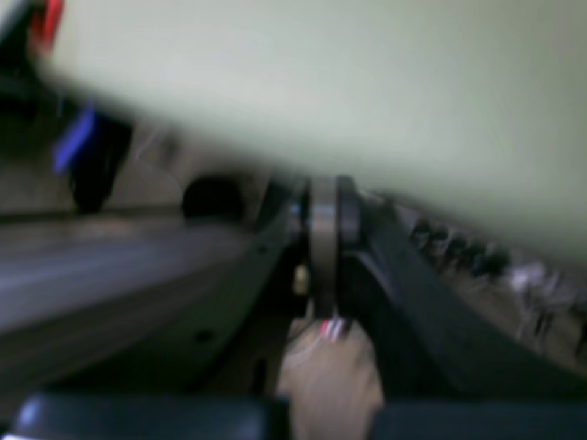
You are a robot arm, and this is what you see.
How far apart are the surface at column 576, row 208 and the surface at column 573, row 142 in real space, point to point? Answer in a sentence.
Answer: The direct distance between the surface at column 576, row 208 and the surface at column 573, row 142 works out to 23 mm.
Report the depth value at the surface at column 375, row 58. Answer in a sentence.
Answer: The surface at column 375, row 58 lies at roughly 131 mm from the camera.
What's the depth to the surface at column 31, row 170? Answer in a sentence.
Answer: Relative to the camera, the surface at column 31, row 170 sits at a depth of 1633 mm.
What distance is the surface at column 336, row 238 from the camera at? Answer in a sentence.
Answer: From the viewpoint of this photo, the surface at column 336, row 238 is 90 mm away.
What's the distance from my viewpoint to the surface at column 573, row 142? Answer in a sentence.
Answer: Measured from the camera, the surface at column 573, row 142 is 104 mm away.
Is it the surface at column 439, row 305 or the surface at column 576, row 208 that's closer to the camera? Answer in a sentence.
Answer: Of the surface at column 439, row 305 and the surface at column 576, row 208, the one in front from the camera's view is the surface at column 439, row 305.
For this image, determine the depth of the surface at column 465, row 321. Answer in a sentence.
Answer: Looking through the camera, the surface at column 465, row 321 is about 59 mm away.
